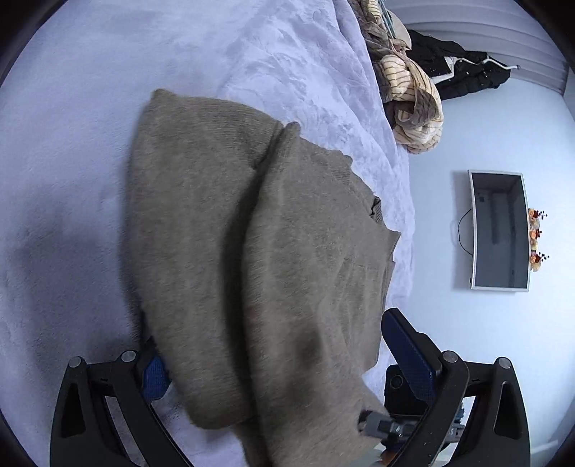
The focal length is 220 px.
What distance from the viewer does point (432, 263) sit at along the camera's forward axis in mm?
1124

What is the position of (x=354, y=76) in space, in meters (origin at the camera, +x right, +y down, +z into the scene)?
(0.104, -0.268, 0.268)

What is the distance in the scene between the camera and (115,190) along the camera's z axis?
8.2cm

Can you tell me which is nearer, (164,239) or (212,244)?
(164,239)

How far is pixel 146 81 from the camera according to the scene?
7.8cm

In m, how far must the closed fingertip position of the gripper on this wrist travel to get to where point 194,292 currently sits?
0.06

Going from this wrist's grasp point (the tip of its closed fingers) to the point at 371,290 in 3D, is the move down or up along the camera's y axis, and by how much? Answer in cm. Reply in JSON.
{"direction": "down", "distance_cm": 4.0}

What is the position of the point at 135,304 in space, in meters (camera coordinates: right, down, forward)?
(-0.078, 0.031, 0.089)

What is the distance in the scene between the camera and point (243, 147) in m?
0.14

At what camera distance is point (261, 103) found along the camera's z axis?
0.483ft

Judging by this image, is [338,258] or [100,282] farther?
[338,258]

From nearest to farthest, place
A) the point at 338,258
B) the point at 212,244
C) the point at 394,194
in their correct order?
the point at 212,244 < the point at 338,258 < the point at 394,194

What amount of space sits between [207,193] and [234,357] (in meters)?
0.09

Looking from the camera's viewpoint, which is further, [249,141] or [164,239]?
[249,141]

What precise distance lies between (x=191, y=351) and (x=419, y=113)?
579mm

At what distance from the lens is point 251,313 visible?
111 millimetres

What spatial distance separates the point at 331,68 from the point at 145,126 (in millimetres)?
285

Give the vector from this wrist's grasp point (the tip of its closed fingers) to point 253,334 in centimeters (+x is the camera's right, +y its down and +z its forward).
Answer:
(-1.9, 1.3, -2.3)

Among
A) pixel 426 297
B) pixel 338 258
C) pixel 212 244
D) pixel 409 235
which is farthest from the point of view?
pixel 426 297

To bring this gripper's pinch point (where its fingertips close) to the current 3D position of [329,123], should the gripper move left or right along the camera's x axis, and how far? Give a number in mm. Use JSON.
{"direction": "right", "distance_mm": 43}

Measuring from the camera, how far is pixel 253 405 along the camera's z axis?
0.321 feet

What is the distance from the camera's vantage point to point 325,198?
20.7 centimetres

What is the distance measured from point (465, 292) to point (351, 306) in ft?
3.92

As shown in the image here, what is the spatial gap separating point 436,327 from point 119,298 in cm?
146.5

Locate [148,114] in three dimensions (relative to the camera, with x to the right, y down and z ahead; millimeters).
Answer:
(-72, -67, 82)

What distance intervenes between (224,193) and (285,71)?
0.14 meters

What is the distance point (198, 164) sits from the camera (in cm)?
11.0
